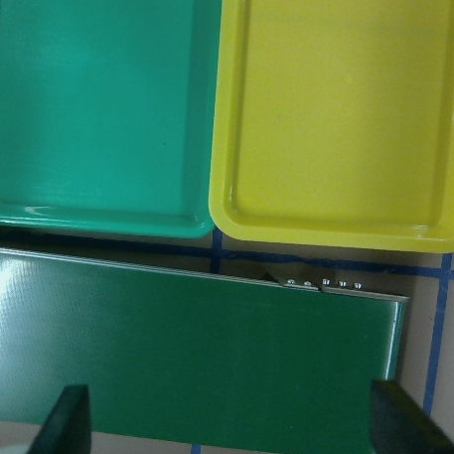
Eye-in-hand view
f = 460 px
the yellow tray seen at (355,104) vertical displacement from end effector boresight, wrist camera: 153 millimetres up
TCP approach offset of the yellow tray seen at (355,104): 319 millimetres
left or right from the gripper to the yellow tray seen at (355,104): right
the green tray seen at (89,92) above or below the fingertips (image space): above
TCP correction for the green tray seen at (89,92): 116 millimetres to the left, 164 millimetres up
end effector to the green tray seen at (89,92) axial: 316 millimetres
